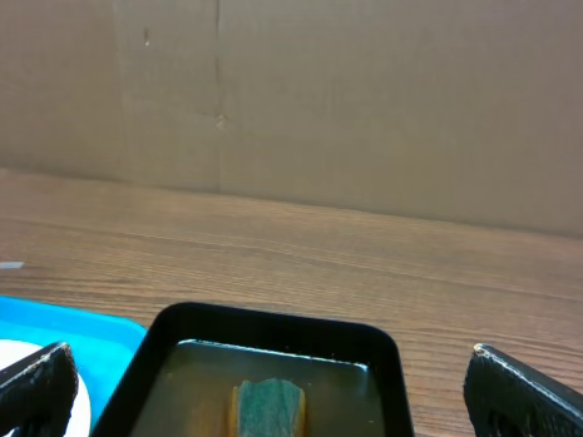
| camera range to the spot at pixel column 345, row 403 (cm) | 30.6 |
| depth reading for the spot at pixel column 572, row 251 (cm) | 58.2 |
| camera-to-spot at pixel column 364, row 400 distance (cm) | 31.1 |
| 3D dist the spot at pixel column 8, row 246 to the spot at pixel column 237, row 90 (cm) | 35.0 |
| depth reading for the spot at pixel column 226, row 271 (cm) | 45.5 |
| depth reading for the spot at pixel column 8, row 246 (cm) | 45.7 |
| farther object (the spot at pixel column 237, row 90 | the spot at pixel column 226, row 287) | spot at pixel column 237, row 90 |
